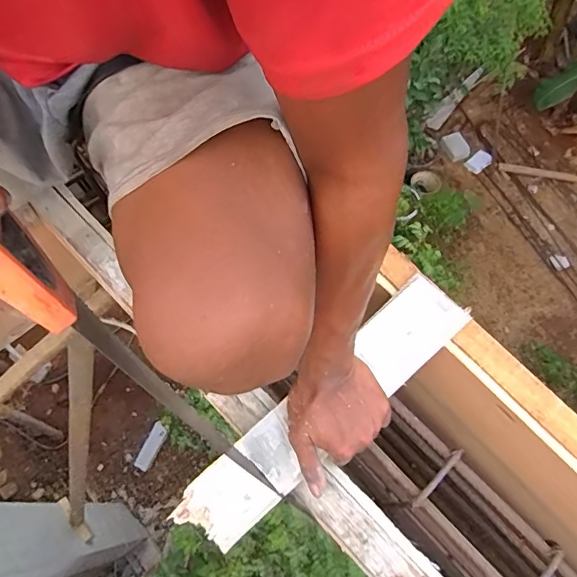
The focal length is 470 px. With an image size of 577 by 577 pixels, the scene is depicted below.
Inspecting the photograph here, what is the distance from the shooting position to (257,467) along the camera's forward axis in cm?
51.8

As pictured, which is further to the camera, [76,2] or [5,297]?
[5,297]

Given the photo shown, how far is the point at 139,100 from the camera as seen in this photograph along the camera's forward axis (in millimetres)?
349

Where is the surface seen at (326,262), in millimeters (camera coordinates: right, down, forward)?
(28, -19, 343)

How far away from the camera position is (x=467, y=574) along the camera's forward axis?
59.4cm

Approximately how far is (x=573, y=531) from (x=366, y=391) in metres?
0.354

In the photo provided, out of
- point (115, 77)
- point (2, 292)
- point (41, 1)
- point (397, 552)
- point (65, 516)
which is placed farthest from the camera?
point (65, 516)

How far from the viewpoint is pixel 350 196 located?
11.56 inches

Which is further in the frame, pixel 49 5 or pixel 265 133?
pixel 265 133

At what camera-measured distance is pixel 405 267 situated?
58.3 cm

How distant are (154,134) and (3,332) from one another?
2.367 feet

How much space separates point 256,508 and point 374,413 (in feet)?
0.539

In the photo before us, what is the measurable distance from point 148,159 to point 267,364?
0.518 feet

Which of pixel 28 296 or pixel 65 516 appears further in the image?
pixel 65 516

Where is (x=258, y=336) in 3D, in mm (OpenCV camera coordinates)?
(-17, 27, 264)

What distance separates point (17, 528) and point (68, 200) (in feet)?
5.279

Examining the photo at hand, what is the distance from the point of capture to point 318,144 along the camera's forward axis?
0.277 m

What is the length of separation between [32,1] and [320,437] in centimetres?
42.4

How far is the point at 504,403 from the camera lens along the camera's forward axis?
0.528m

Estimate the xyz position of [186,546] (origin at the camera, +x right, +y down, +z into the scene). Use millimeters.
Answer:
(-343, 871, 1575)

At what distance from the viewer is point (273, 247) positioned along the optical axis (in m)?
0.277

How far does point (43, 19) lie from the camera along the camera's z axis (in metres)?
0.246

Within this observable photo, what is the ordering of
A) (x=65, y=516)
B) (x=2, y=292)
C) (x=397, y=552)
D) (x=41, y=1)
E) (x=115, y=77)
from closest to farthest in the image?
(x=41, y=1) < (x=2, y=292) < (x=115, y=77) < (x=397, y=552) < (x=65, y=516)
